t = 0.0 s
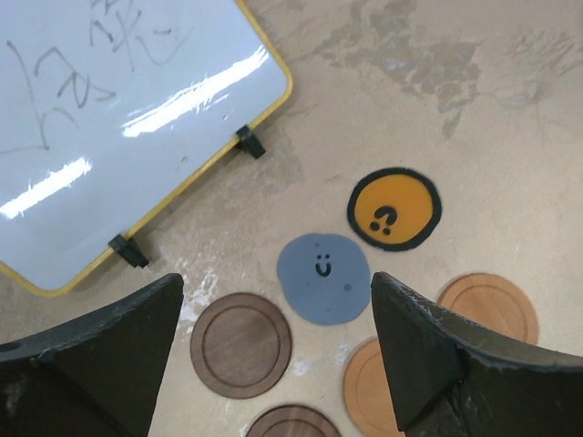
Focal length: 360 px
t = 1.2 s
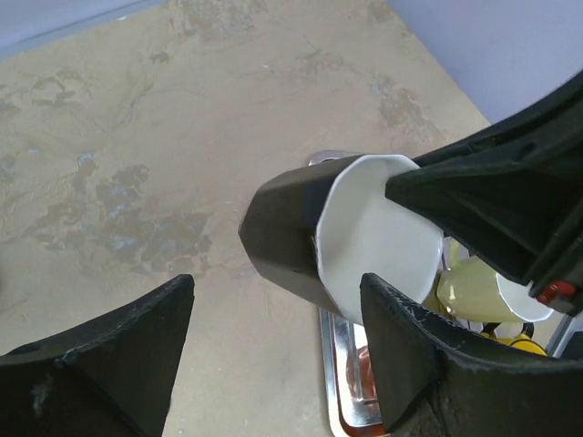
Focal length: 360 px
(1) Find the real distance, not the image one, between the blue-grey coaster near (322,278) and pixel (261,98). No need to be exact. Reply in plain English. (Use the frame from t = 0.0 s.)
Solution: The blue-grey coaster near (322,278) and pixel (261,98) are 18 cm apart.
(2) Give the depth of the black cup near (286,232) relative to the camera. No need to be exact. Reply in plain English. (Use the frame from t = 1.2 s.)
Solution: The distance between the lens and the black cup near (286,232) is 17 cm.
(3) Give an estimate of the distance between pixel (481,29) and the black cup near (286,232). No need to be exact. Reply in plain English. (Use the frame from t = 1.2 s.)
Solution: The estimated distance from the black cup near (286,232) to pixel (481,29) is 58 cm.
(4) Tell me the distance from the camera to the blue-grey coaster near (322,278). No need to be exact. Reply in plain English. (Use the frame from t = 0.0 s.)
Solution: From the look of it, the blue-grey coaster near (322,278) is 33 cm from the camera.
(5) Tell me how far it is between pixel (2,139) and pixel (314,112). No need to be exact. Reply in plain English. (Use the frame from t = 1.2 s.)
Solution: Going straight from pixel (2,139) to pixel (314,112) covers 36 cm.
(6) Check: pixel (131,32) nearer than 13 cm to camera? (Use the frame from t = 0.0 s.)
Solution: No.
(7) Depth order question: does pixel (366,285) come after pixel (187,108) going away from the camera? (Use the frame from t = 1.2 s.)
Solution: No.
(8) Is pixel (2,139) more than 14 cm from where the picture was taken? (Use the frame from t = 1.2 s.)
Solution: Yes.
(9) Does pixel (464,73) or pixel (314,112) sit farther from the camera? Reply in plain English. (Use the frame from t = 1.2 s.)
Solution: Checking pixel (464,73) against pixel (314,112), the farther from the camera turns out to be pixel (464,73).
